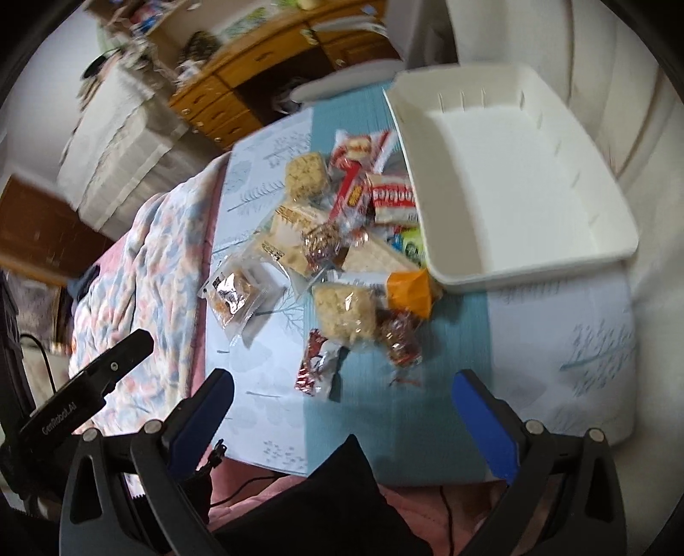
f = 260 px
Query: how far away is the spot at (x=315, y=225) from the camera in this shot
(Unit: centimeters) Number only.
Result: 35.2
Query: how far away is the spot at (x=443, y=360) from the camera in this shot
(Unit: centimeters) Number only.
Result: 27.1
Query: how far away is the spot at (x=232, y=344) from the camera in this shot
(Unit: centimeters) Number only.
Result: 38.4
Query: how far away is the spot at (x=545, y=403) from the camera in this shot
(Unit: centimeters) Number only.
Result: 21.2
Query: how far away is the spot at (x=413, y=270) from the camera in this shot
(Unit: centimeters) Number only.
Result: 28.4
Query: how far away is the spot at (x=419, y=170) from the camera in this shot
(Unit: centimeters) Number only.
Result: 32.7
